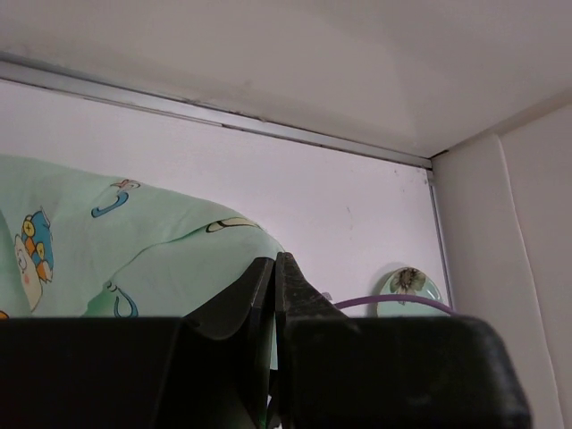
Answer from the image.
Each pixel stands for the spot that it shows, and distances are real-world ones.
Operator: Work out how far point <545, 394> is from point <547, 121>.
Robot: about 52.1cm
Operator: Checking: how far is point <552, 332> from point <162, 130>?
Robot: about 77.0cm
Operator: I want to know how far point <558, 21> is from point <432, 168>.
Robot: about 45.0cm
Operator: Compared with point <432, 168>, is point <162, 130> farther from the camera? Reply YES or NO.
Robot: NO
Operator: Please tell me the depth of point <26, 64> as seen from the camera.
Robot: about 41.7cm
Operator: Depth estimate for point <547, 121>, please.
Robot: about 67.1cm
